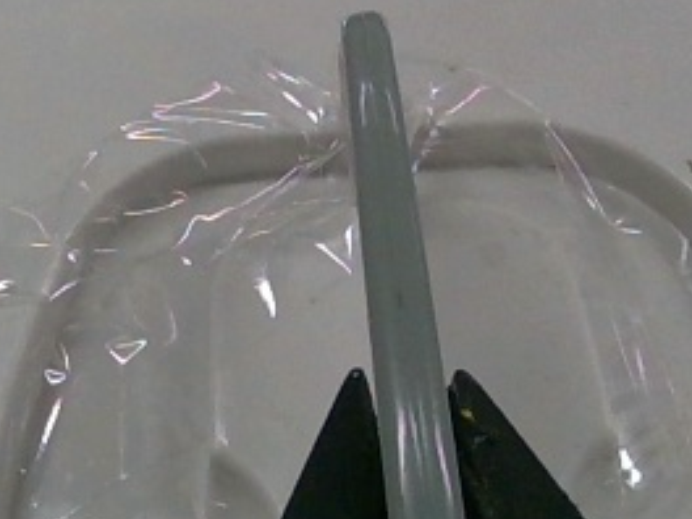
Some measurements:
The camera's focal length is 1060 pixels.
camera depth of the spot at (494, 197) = 15 centimeters
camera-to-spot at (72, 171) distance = 15 centimeters
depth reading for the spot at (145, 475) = 12 centimeters
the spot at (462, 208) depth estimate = 14 centimeters
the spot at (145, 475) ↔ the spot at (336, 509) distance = 5 centimeters
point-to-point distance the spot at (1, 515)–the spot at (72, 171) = 5 centimeters
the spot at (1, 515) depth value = 12 centimeters
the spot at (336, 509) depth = 8 centimeters
